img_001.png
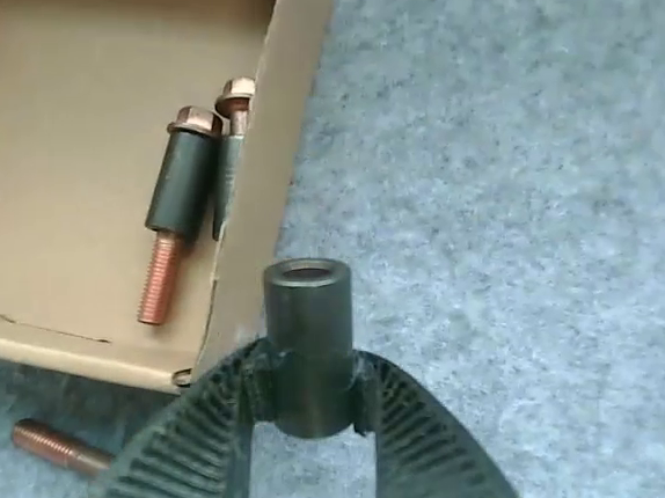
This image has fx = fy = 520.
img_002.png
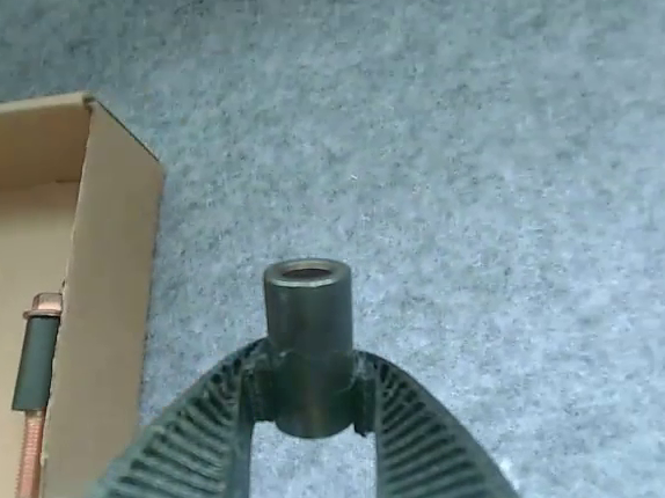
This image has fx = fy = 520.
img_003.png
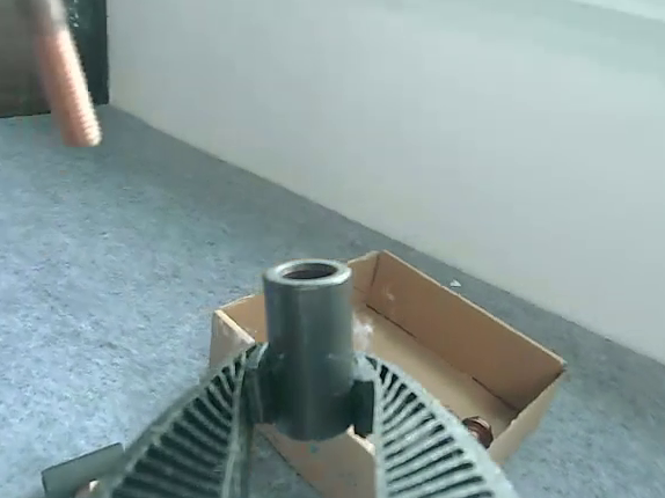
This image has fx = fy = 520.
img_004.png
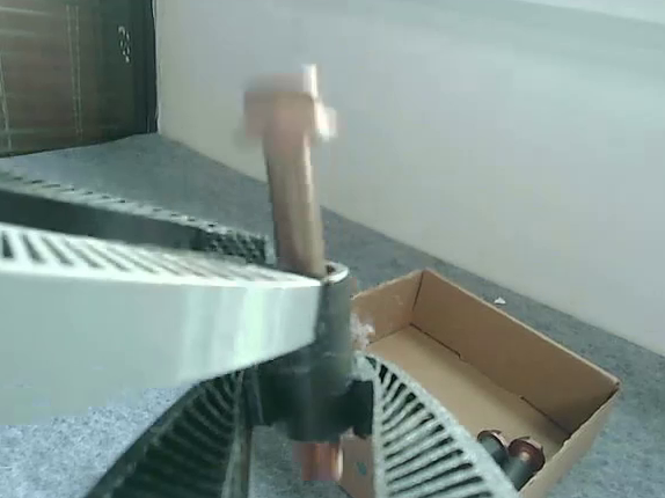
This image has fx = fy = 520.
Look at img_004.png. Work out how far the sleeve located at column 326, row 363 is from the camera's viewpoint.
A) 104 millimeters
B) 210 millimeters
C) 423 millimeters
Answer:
A)
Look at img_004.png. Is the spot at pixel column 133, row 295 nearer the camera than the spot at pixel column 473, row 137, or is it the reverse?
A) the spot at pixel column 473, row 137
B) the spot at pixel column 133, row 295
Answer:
B)
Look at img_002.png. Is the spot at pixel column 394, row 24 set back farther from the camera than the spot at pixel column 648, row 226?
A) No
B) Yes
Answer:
B)
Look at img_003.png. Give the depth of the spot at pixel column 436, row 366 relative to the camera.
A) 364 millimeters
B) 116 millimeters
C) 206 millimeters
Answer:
A)
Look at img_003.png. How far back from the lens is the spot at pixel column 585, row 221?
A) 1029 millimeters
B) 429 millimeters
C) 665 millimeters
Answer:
B)
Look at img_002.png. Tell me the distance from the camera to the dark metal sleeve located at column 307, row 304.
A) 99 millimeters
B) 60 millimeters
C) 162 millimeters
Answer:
A)
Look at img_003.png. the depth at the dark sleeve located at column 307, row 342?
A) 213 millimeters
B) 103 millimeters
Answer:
B)
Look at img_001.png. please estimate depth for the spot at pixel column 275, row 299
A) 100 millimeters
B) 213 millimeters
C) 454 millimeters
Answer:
A)
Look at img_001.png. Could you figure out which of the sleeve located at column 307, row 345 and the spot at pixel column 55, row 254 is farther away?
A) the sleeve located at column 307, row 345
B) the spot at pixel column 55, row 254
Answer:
B)
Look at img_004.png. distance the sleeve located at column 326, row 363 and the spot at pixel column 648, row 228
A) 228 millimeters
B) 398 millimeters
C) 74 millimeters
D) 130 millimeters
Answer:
B)
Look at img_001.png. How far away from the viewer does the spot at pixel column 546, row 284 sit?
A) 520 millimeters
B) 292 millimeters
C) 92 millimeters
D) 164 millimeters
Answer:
D)
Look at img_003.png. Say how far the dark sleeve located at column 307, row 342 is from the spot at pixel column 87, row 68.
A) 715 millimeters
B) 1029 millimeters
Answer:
A)
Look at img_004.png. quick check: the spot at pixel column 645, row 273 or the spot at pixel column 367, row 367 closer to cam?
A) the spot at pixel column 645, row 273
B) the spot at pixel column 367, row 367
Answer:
B)
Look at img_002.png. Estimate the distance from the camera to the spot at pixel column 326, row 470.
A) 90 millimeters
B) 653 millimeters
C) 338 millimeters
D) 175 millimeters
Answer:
D)
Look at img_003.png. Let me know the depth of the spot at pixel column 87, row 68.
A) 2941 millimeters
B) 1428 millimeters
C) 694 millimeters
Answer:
C)
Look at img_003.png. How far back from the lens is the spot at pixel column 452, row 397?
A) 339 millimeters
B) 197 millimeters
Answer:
A)
